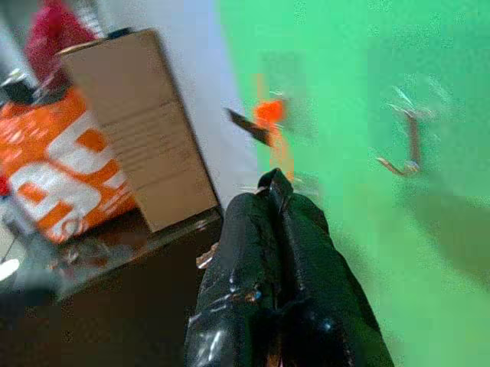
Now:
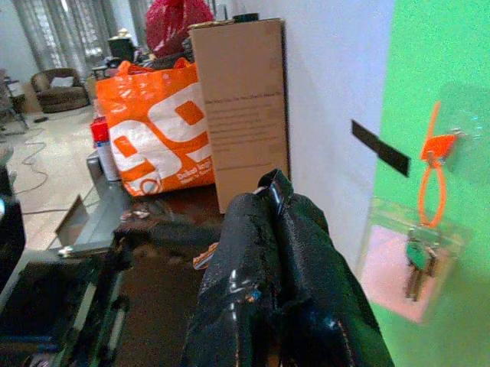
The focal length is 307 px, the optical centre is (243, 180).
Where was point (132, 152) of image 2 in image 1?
[43, 196]
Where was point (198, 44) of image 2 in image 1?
[75, 69]
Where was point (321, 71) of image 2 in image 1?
[195, 69]
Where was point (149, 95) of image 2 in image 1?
[43, 133]
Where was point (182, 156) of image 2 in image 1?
[99, 186]
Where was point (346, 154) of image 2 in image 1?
[233, 141]
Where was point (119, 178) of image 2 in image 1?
[36, 228]
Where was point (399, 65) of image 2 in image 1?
[234, 48]
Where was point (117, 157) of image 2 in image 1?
[28, 206]
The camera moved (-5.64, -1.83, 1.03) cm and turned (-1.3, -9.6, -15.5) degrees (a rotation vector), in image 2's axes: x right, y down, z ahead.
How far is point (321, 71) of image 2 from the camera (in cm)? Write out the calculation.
Same point in image 1: (195, 69)
Lens distortion: small
With the camera's turn undone = (195, 69) rotated by (1.3, 9.6, 15.5) degrees = (278, 60)
Parallax in x = 278 - 321 = -43 px
Pixels from centre = 278 - 243 = 35 px
Depth = (focal length * move right - pixels from centre * move ahead) / parallax = (307 * (-5.64) - 35 * 1.03) / (-43) = (-1731.48 - 36.05) / (-43) = -1767.53 / (-43) = 41.1 cm
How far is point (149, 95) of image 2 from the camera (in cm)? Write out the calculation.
Same point in image 1: (43, 133)
Lens distortion: small
With the camera's turn undone = (43, 133) rotated by (1.3, 9.6, 15.5) degrees = (127, 89)
Parallax in x = 127 - 149 = -22 px
Pixels from centre = 127 - 243 = -116 px
Depth = (focal length * move right - pixels from centre * move ahead) / parallax = (307 * (-5.64) - (-116) * 1.03) / (-22) = (-1731.48 - (-119.48)) / (-22) = -1612 / (-22) = 73.3 cm
